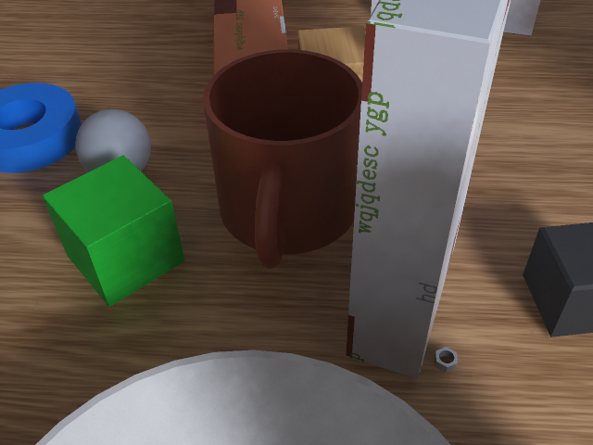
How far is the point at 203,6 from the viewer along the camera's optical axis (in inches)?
21.39

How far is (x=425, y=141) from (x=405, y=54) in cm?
3.1

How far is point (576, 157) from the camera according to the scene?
0.405 m

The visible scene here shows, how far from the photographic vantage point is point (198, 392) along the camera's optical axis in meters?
0.256

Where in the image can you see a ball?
[112, 139]

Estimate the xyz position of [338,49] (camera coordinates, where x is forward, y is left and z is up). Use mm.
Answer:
(414, -26, 108)

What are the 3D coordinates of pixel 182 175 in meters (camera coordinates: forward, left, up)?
(0.401, 0.069, 0.028)

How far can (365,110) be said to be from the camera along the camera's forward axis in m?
0.207

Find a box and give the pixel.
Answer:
(415,166)

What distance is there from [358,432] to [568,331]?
12.6 centimetres

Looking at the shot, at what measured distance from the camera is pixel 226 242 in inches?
14.28

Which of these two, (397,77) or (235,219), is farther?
(235,219)

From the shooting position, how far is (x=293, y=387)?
0.255 metres

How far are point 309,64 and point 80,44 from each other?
9.28 inches

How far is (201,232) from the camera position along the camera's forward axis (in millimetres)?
368

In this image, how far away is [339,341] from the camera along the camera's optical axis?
31.7cm

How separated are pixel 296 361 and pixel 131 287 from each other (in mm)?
122

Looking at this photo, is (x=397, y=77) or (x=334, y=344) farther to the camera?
(x=334, y=344)

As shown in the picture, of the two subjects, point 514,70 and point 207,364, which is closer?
point 207,364
